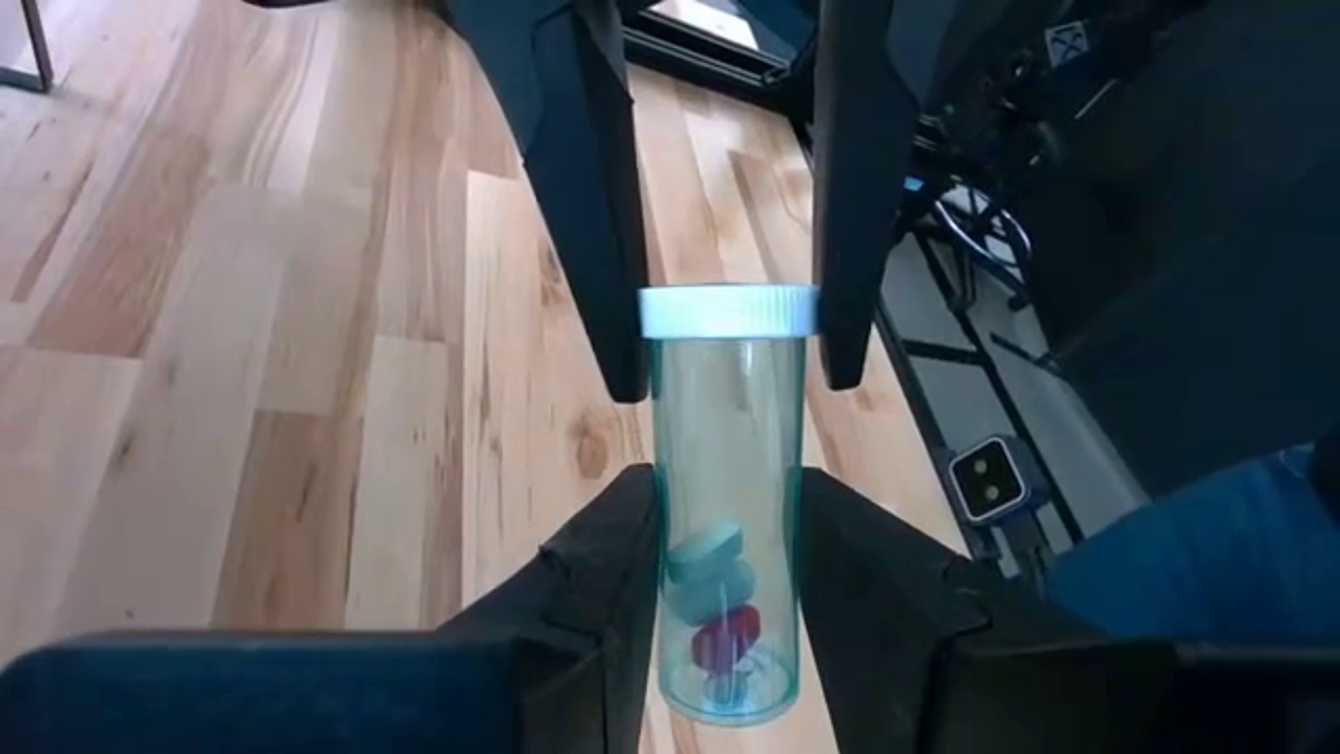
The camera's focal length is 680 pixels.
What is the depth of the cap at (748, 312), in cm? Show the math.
Actual size: about 2.5 cm
Opposite edges: (641, 312), (815, 312)
Size in the image = 815 - 641 = 174 px
Depth = focal length * actual size / size in the image = 680 * 2.5 / 174 = 9.8 cm
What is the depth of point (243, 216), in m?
0.344
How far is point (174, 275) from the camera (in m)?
0.310
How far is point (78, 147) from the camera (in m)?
0.325
